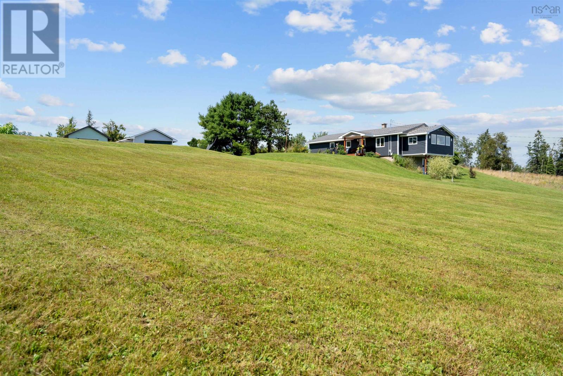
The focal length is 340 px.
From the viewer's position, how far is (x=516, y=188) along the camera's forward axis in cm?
3400

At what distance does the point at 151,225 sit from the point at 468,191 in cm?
2115

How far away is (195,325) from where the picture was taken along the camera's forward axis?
3.73 metres

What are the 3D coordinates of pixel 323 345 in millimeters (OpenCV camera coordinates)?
(461, 1722, 3707)

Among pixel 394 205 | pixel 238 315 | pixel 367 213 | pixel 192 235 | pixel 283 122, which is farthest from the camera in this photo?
pixel 283 122

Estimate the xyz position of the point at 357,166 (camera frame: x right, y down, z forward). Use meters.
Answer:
(8.19, -2.28, 36.50)

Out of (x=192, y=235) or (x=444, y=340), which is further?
(x=192, y=235)

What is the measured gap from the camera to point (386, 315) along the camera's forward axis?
4.48 meters

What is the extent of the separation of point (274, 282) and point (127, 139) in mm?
57147

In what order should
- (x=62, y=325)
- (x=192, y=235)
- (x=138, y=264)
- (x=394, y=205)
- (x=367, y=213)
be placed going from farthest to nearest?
(x=394, y=205) > (x=367, y=213) > (x=192, y=235) > (x=138, y=264) > (x=62, y=325)

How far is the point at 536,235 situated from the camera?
1091 centimetres

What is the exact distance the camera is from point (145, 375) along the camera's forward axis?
118 inches

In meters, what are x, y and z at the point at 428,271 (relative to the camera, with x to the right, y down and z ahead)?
(2.74, 1.56, 6.30)

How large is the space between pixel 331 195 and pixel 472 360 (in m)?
11.0

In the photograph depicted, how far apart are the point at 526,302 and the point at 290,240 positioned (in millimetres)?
4207

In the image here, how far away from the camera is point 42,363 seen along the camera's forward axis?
2.90 meters

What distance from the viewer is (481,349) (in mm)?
3938

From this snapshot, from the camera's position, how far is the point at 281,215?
31.7ft

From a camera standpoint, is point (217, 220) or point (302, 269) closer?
point (302, 269)

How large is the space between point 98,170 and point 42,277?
9.78 metres

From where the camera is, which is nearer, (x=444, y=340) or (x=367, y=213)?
(x=444, y=340)

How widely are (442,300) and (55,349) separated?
4.98 meters

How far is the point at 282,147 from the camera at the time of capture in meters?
77.8
